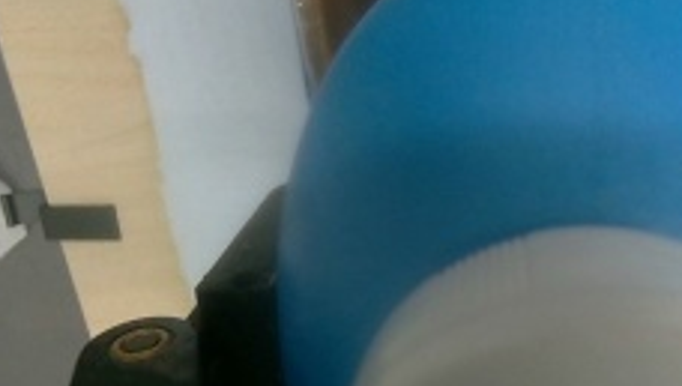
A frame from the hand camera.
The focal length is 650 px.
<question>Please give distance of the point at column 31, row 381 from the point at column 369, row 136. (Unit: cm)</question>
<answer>Approximately 139.0 centimeters.</answer>
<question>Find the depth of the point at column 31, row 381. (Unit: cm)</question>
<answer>Approximately 130.6 centimeters.</answer>
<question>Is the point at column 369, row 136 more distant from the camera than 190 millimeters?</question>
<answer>No.</answer>
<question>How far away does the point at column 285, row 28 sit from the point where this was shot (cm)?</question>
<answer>Approximately 32.5 centimeters.</answer>
